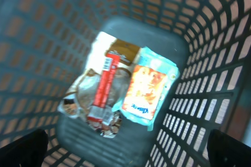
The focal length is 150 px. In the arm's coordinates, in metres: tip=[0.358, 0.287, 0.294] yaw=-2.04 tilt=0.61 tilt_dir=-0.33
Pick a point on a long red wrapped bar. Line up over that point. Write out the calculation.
Long red wrapped bar: pixel (103, 86)
Going straight down, the gripper lands at: (133, 118)
Gap right in the picture ≈ -0.071 m
Gap up in the picture ≈ 0.066 m
Picture right, in the arm's axes = (cos(yaw), sin(yaw)) = (cos(-2.04), sin(-2.04)) = (-0.452, -0.892)
Picture up, in the arm's axes = (-sin(yaw), cos(yaw)) = (0.892, -0.452)
Move = gap right × picture right + gap up × picture up = -0.071 × (-0.452, -0.892) + 0.066 × (0.892, -0.452) = (0.091, 0.034) m
Goal = tip + move = (0.358, 0.287) + (0.091, 0.034) = (0.449, 0.321) m
Length of the move = √(0.091² + 0.034²) = 0.097 m
Lined up before the move (within 0.02 m)? 0.097 ≥ 0.02, so no
